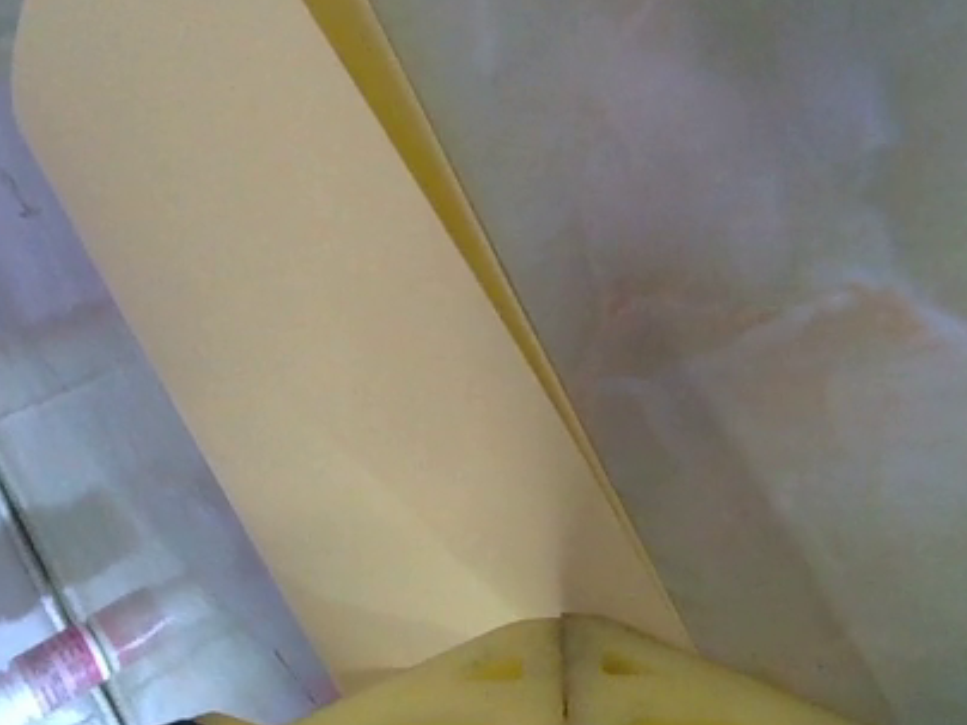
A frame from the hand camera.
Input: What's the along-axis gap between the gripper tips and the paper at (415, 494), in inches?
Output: 0.8 in
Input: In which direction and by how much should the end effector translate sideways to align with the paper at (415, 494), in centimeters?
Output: Left 1.7 cm
